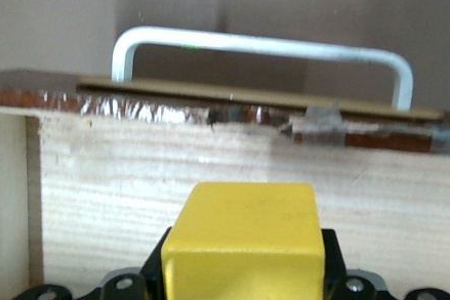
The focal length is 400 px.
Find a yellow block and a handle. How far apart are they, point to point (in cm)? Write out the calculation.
Yellow block: at (243, 250), depth ≈ 11.9 cm
Handle: at (144, 35), depth ≈ 21.8 cm
Gap in the image plane ≈ 10.4 cm
Depth gap = 21.8 - 11.9 = 9.9 cm
Straight-line distance = √(gap in the image plane² + depth gap²) = √(10.4² + 9.9²) = 14.4 cm
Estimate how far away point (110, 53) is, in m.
0.368
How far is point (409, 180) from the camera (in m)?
0.265
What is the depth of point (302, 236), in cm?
12.7
